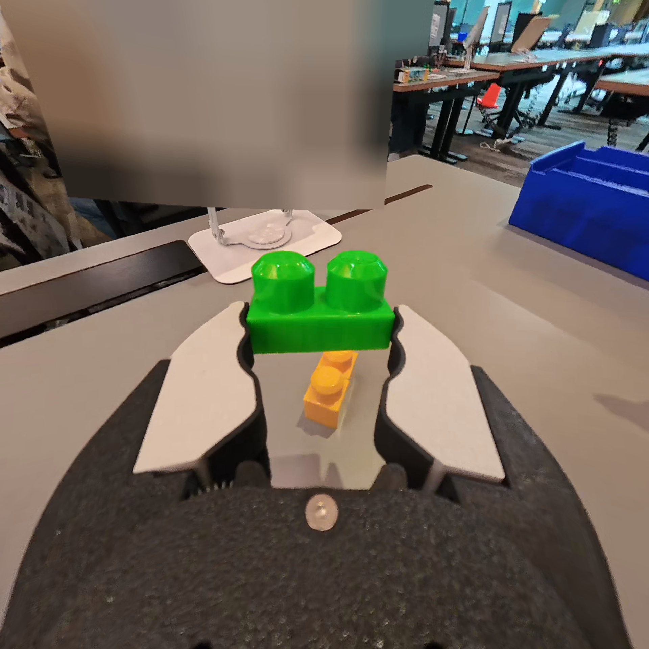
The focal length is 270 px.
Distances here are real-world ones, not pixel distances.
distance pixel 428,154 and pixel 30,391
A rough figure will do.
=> 372 cm.
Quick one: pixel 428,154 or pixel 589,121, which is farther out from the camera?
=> Pixel 589,121.
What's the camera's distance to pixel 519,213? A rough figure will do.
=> 49 cm.
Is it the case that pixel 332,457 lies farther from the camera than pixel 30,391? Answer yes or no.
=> No.
